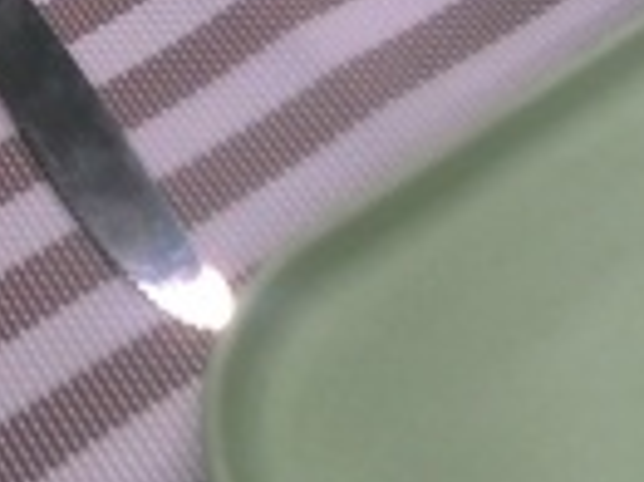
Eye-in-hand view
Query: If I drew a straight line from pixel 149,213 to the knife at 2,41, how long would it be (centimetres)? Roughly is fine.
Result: 5 centimetres.
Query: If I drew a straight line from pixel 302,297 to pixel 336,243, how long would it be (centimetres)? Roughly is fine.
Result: 1 centimetre.
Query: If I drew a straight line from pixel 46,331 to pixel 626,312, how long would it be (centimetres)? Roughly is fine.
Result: 9 centimetres.
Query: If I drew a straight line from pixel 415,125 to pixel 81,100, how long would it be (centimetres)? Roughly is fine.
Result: 6 centimetres.
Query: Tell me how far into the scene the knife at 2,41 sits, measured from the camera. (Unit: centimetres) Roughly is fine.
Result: 20 centimetres.
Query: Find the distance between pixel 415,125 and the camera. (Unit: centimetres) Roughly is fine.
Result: 19 centimetres.
